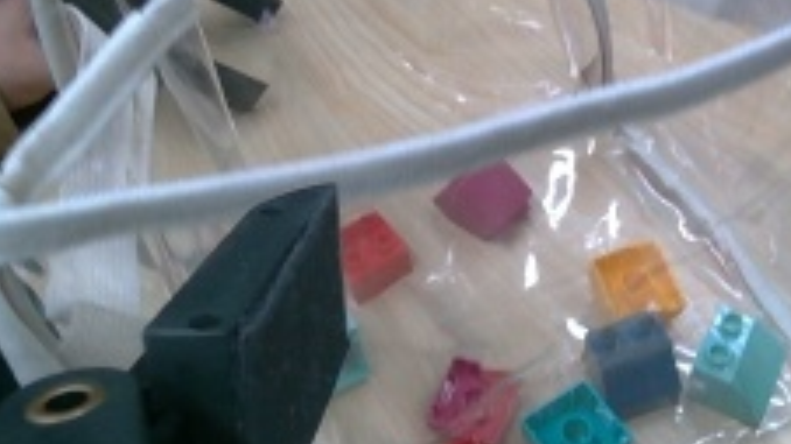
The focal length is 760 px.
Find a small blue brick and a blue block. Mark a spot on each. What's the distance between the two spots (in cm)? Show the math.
Small blue brick: at (740, 358), depth ≈ 29.9 cm
Blue block: at (575, 431), depth ≈ 29.8 cm
Difference in the image plane ≈ 7.1 cm
Depth difference = 29.9 − 29.8 = 0.1 cm
Distance = √(difference in the image plane² + depth difference²) = √(7.1² + 0.1²) = 7.1 cm
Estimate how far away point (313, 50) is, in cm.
48.1
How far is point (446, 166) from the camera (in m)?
0.141
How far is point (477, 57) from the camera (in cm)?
46.9
